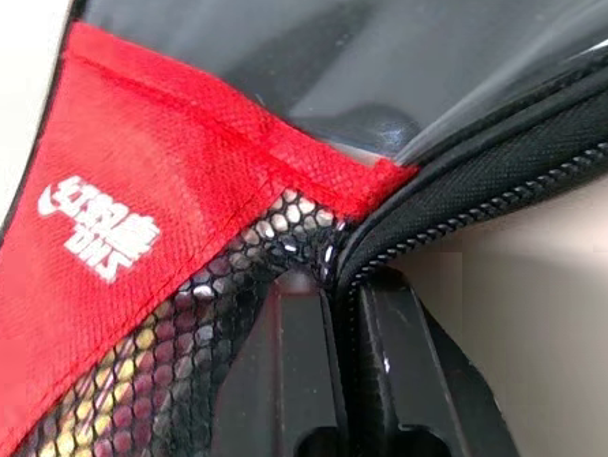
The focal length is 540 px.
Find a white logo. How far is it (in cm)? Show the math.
Location: (111, 238)
Opposite edges: (70, 252), (113, 200)
Apparent size = sqrt((113 - 70)**2 + (252 - 200)**2) = 67 px
Actual size ~ 1.5 cm
Distance from the camera = focal length * actual size / apparent size = 540 * 1.5 / 67 = 12.1 cm
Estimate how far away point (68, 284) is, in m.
0.114
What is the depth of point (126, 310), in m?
0.104
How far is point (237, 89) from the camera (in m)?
0.119
